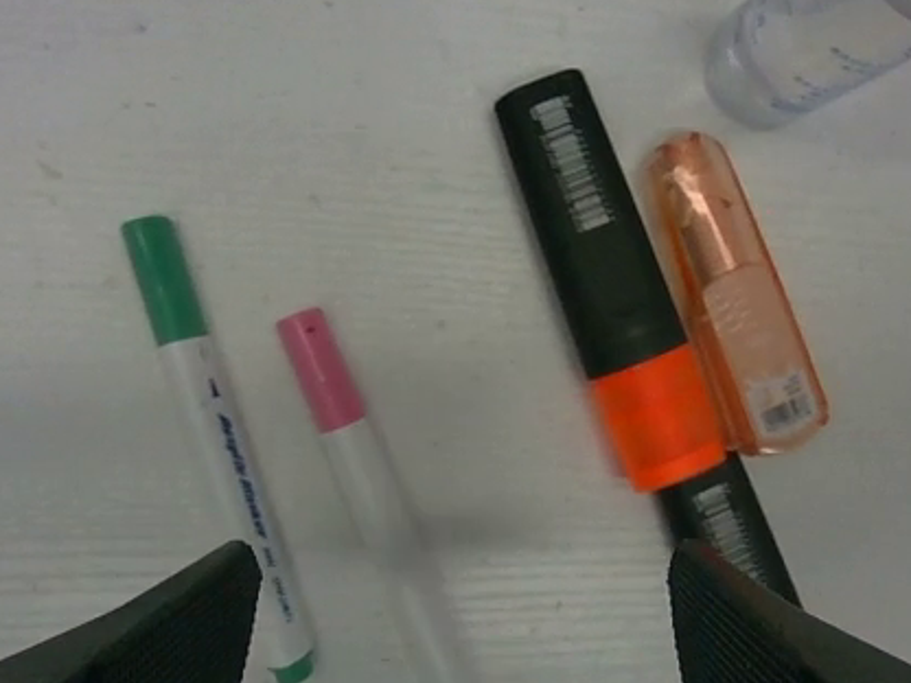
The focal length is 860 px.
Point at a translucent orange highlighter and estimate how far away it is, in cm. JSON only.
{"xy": [741, 327], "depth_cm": 21.6}
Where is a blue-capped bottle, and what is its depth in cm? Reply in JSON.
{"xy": [859, 5], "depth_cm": 15.6}
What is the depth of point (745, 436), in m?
0.221
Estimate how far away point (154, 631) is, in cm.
10.6
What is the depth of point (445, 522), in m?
0.229
